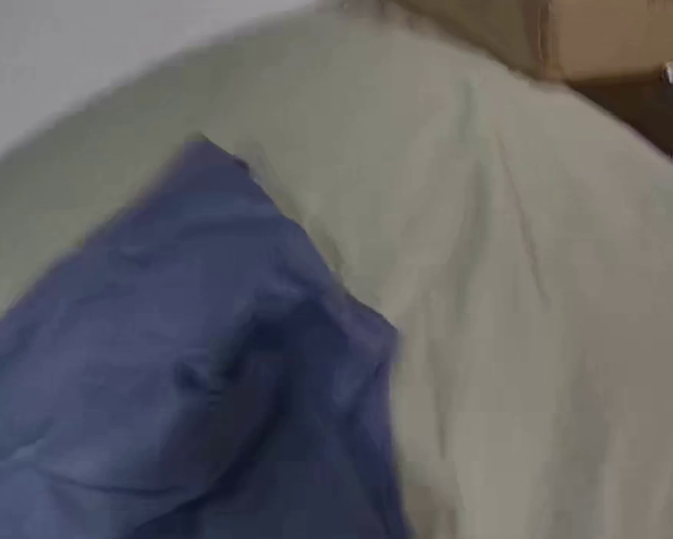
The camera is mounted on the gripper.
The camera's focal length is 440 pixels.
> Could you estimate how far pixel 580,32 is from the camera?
That's 35.5 cm.
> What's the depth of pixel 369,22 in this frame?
I'd estimate 62.3 cm.
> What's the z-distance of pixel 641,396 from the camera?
16.9 cm or so.
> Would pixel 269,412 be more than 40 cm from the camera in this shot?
no
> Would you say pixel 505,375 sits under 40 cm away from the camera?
yes
